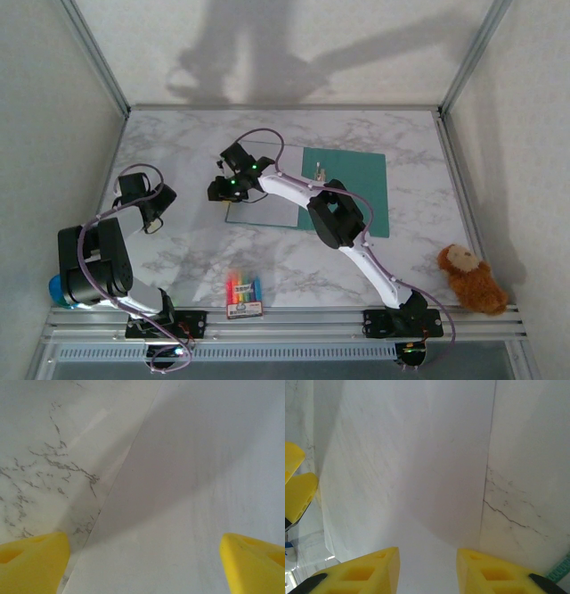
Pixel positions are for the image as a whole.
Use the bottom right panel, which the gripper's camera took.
[request] Robot, is the files at column 410, row 459 under 3cm from your finger tips? Write 1 for yes and 0 for no.
[reply] 0
